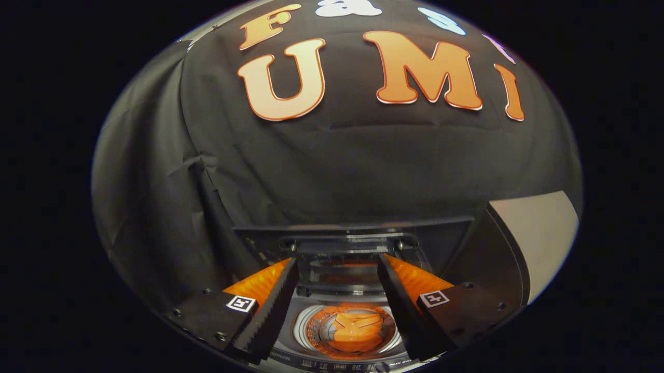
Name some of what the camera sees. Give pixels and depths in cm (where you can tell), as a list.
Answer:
- round drum [311,331]
- black cloth wall [332,171]: 59.8 cm
- lid [353,238]
- washing machine [337,357]

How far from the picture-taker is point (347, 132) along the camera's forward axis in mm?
502

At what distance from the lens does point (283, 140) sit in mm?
554

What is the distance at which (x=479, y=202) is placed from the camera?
55.6 centimetres

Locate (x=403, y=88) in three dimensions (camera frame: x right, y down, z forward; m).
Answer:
(0.193, -0.350, 0.374)

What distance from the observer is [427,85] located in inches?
13.70

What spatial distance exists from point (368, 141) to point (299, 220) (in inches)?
20.68

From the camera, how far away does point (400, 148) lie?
501 mm

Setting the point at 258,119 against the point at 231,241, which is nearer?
the point at 258,119

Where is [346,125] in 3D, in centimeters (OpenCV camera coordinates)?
(2.9, -24.2, 48.6)

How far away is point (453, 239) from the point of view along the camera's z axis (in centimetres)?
20.4

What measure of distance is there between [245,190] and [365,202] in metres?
0.534

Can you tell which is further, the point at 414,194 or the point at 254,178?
the point at 254,178

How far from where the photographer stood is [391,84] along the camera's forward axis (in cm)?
37.3

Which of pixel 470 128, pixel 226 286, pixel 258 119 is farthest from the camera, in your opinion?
pixel 226 286

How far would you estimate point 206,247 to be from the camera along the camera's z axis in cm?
53.4

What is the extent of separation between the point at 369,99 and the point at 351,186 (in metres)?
0.356

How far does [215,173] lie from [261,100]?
1.249ft
